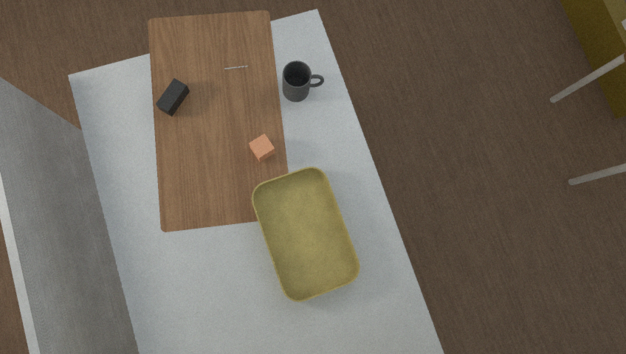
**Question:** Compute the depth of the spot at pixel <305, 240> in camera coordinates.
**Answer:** 1124mm

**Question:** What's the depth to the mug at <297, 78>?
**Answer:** 1208mm

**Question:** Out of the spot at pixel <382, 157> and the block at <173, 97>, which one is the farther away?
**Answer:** the spot at pixel <382, 157>

